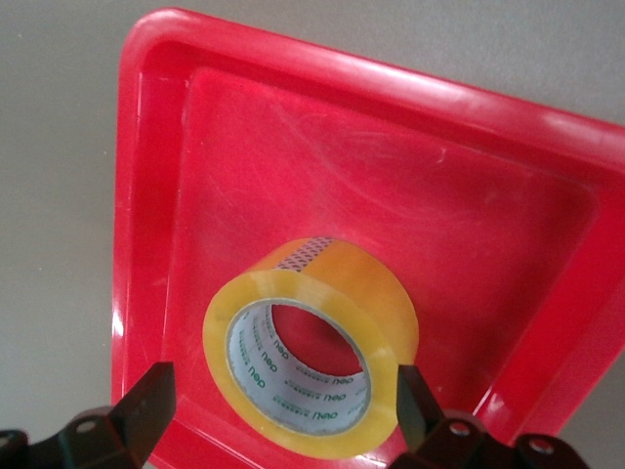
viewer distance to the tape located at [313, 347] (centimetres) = 25
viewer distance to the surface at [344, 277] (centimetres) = 18
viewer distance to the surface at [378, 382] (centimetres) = 17
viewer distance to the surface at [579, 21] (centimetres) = 15
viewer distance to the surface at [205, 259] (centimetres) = 26
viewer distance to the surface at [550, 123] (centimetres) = 14
